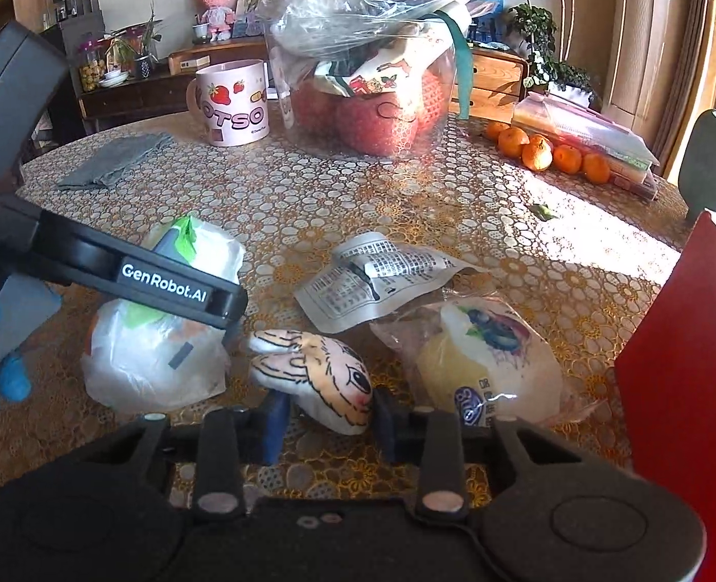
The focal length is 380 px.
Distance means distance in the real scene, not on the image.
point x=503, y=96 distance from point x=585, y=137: 1204 mm
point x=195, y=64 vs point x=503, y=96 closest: Point x=503, y=96
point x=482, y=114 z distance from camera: 1417 mm
